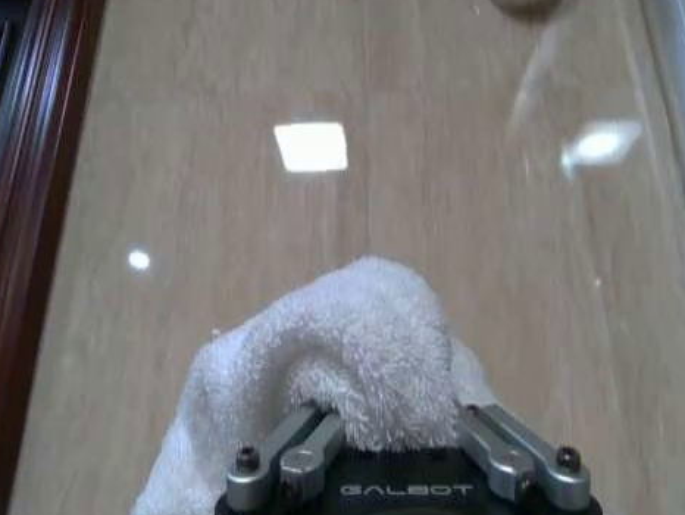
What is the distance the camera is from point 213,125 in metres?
0.413

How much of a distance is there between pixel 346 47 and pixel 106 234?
0.766ft

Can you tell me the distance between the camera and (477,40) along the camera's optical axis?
41.9 centimetres

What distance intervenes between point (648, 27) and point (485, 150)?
180mm

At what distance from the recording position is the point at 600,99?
1.282 feet

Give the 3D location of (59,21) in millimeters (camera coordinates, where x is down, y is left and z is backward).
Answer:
(-158, 251, -430)

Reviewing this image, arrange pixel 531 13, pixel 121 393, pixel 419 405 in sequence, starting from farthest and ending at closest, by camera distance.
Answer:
pixel 531 13, pixel 121 393, pixel 419 405

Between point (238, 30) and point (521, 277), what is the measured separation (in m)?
0.299

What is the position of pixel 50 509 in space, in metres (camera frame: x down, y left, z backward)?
(0.127, 0.196, -0.333)

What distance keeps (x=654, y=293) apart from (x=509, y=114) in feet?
0.501

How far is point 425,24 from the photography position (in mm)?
428

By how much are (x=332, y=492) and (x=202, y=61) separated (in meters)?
0.373

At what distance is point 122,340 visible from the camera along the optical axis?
14.35 inches

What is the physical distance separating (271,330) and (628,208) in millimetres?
319

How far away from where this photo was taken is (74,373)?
1.177 ft

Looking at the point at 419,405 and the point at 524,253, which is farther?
the point at 524,253

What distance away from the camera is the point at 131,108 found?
16.64 inches

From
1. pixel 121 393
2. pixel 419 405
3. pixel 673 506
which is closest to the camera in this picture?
pixel 419 405

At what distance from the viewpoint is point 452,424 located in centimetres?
15.5

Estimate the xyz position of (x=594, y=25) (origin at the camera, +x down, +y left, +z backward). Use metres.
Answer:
(-0.157, -0.228, -0.414)

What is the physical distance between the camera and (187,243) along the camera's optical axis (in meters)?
0.383

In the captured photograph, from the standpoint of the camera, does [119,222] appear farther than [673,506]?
Yes

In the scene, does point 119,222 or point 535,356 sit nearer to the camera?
point 535,356
